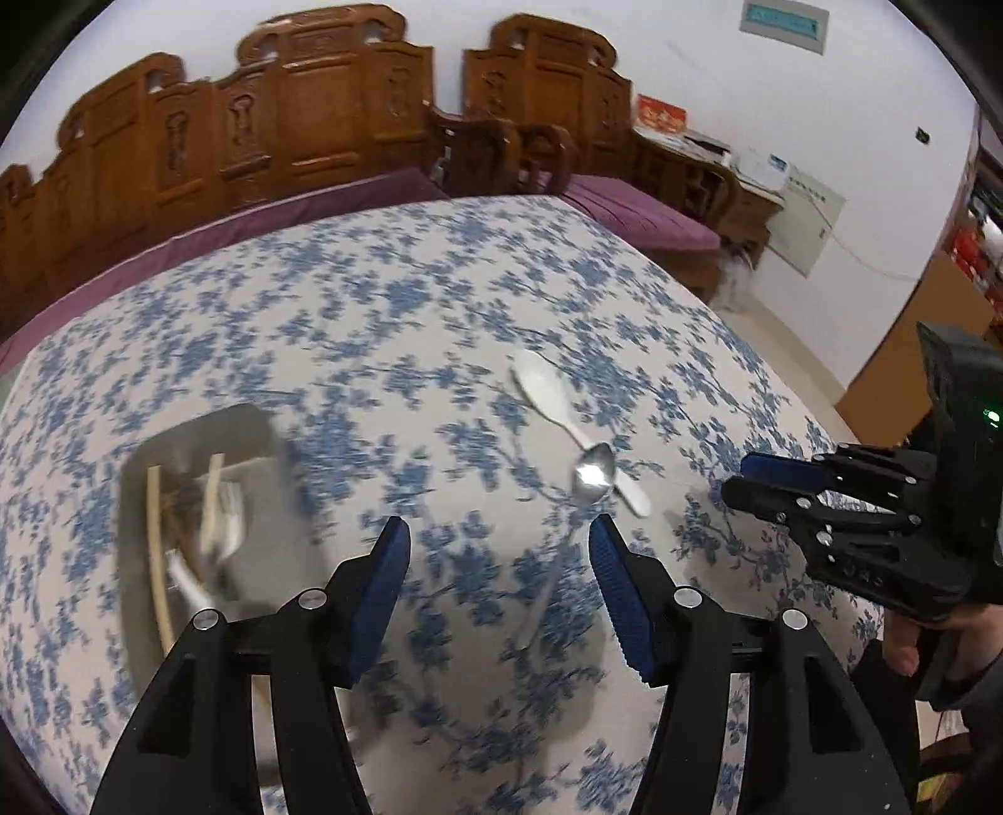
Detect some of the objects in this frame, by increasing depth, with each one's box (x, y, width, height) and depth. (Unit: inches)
- wooden chopstick: [199, 453, 25, 108], 7.1 in
- gray plastic tray: [117, 403, 213, 382], 7.6 in
- metal spoon: [515, 443, 101, 206], 9.6 in
- white plastic spoon: [512, 349, 140, 169], 11.5 in
- purple seat cushion: [560, 174, 160, 77], 34.3 in
- purple seat cushion: [0, 168, 448, 208], 35.3 in
- white box: [733, 148, 57, 43], 42.1 in
- red box: [637, 95, 49, 39], 44.1 in
- wooden side table: [631, 130, 153, 136], 44.1 in

